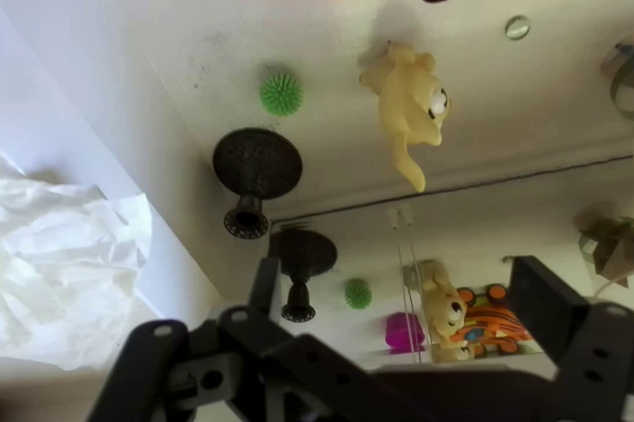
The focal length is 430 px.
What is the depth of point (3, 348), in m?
0.32
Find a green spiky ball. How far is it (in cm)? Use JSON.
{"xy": [280, 88], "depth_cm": 36.1}
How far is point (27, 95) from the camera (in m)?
0.24
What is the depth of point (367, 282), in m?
0.59
